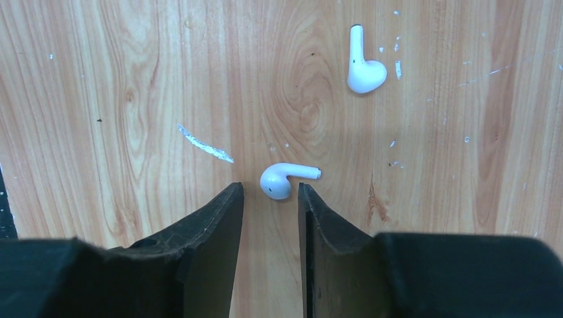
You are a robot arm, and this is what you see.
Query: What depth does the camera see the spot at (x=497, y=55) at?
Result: 0.143m
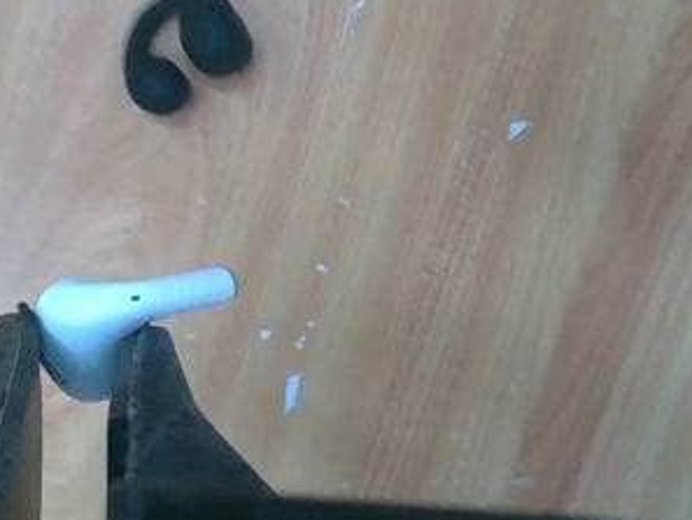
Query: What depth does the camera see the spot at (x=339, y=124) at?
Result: 0.209m
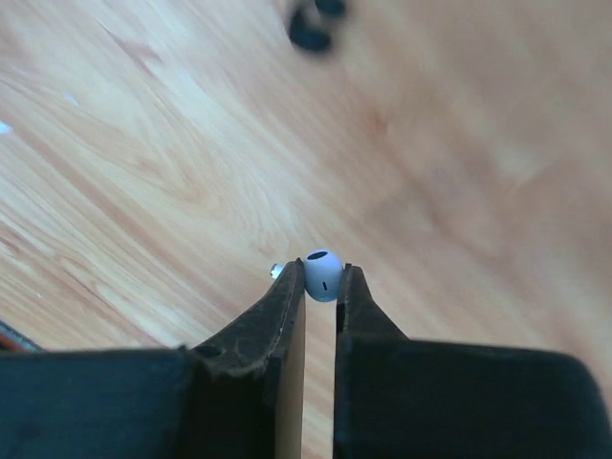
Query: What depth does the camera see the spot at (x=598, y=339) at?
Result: 0.218m
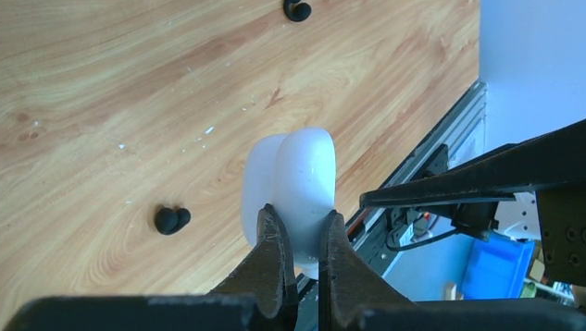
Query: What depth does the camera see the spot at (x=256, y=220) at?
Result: 0.153m
